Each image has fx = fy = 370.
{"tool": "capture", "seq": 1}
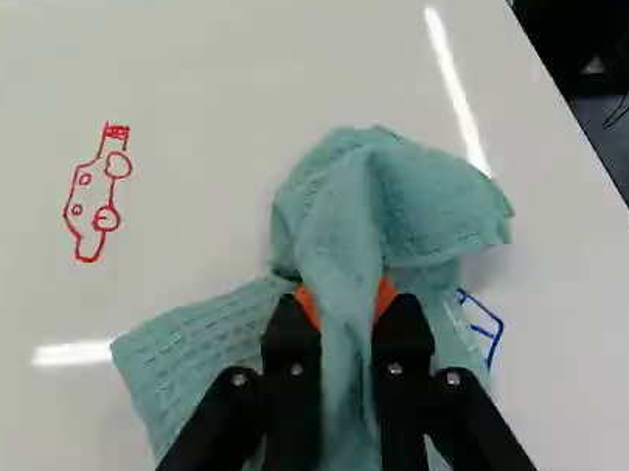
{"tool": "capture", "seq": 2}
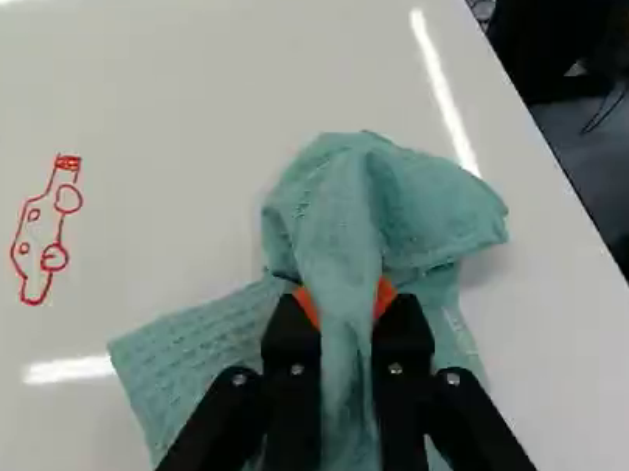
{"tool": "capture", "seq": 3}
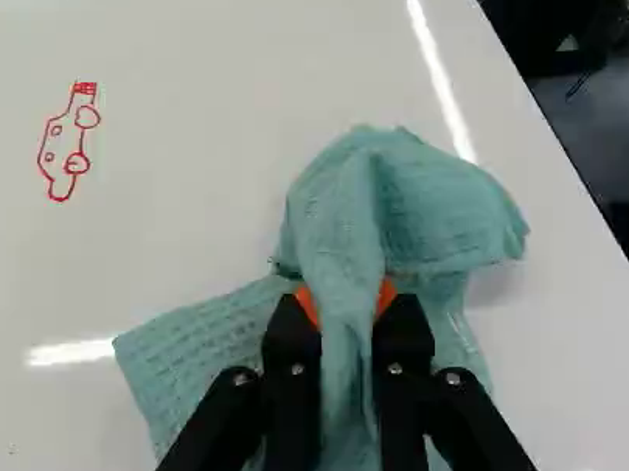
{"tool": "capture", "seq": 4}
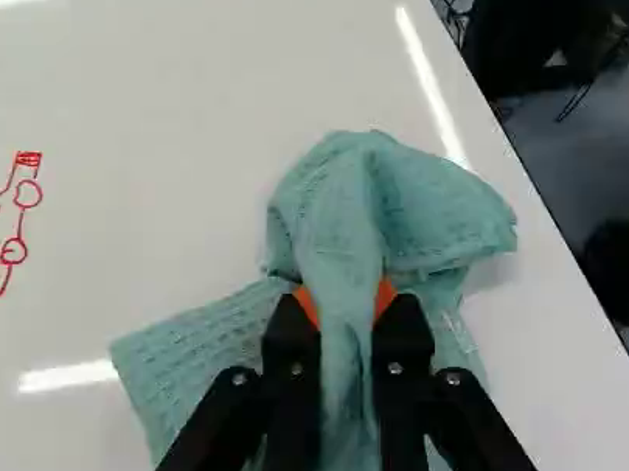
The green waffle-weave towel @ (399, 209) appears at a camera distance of 8 inches.
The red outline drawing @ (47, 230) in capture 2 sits 10 inches from the camera.
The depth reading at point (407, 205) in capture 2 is 8 inches.
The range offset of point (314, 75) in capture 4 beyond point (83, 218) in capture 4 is 2 inches.
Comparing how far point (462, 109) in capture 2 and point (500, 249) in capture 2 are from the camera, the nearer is point (500, 249) in capture 2.
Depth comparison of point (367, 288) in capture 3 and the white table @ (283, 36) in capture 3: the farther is the white table @ (283, 36) in capture 3.
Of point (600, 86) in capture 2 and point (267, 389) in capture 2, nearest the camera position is point (267, 389) in capture 2.
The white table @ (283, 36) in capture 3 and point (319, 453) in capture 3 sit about 12 inches from each other.
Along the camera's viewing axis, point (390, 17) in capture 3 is 12 inches out.
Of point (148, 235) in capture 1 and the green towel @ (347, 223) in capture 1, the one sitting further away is point (148, 235) in capture 1.
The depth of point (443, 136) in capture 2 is 10 inches.
